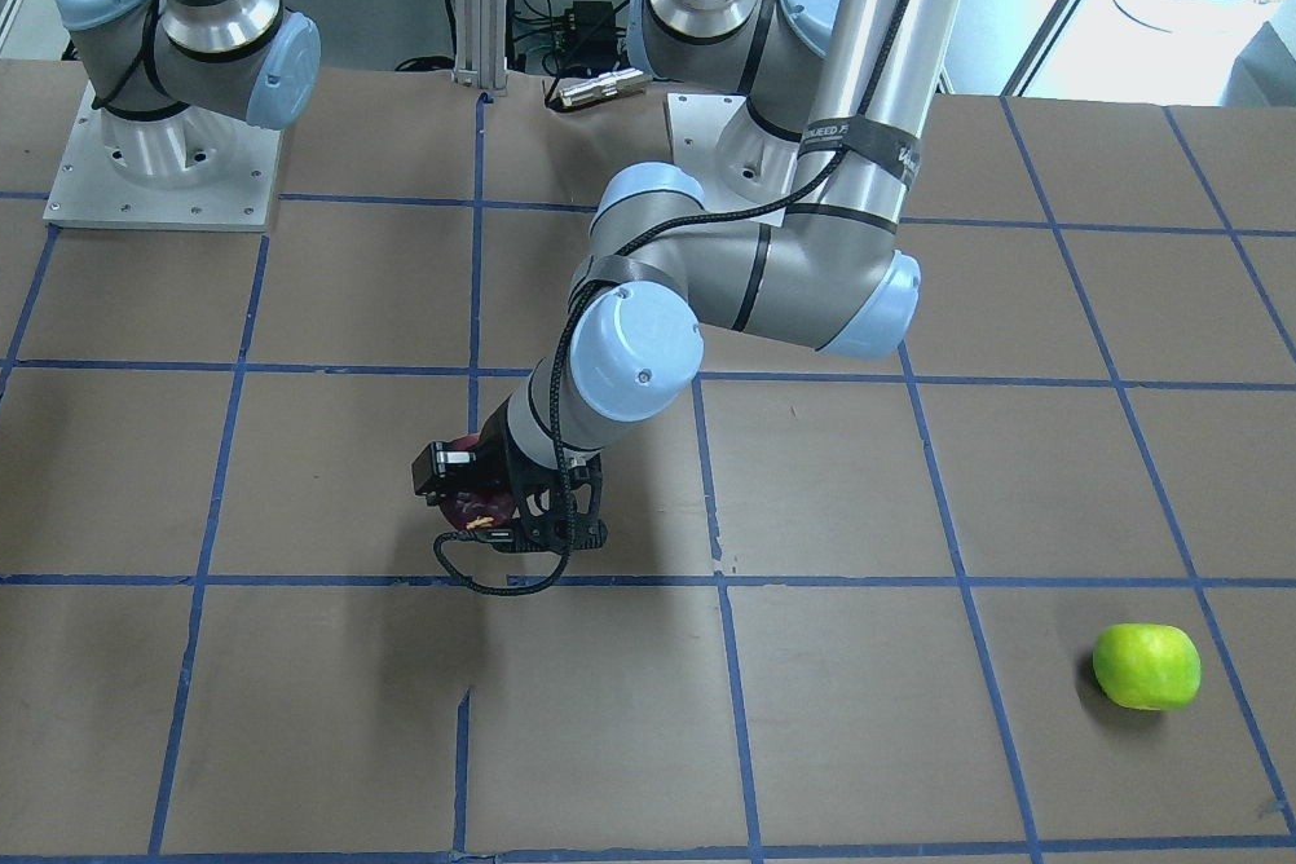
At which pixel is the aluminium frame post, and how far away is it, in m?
(479, 0), 1.089 m
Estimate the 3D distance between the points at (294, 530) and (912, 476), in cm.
62.9
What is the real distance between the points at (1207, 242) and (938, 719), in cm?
74.7
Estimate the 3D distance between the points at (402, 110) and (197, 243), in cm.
32.2
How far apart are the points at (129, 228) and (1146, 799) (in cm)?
117.7
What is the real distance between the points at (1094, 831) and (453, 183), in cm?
93.3
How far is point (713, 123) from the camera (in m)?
1.162
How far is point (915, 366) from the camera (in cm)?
100.0
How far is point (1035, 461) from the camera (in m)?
0.946
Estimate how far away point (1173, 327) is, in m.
1.044
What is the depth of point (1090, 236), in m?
1.111
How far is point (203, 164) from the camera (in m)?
1.060
